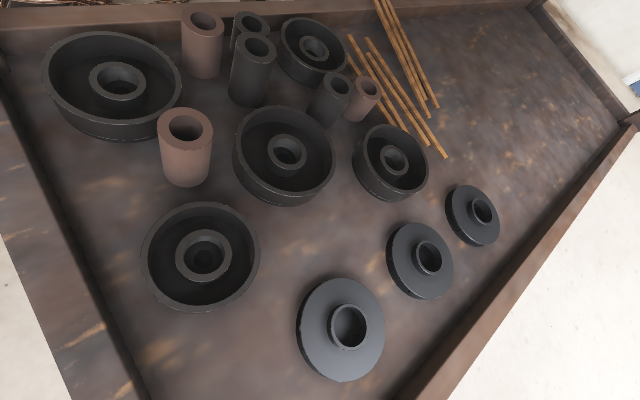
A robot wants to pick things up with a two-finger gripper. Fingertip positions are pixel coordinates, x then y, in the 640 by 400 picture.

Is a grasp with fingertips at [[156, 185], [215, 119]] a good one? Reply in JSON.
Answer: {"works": true}

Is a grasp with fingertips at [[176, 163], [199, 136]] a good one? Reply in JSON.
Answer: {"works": false, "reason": "too_narrow"}

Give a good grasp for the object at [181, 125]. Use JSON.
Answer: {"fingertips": [[145, 146], [224, 151]]}

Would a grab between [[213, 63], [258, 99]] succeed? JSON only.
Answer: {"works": false, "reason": "slips"}

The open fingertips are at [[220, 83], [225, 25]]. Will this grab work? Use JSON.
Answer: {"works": false, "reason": "slips"}

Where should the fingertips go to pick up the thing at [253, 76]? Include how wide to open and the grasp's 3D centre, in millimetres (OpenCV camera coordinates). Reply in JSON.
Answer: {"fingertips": [[222, 59], [278, 80]], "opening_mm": 61, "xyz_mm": [-74, -139, 307]}

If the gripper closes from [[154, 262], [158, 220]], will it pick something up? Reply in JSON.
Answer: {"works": false, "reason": "finger_hits_object"}

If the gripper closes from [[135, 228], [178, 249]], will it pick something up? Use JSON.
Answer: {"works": true}

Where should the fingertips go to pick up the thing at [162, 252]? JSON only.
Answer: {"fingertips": [[215, 246], [257, 317]]}

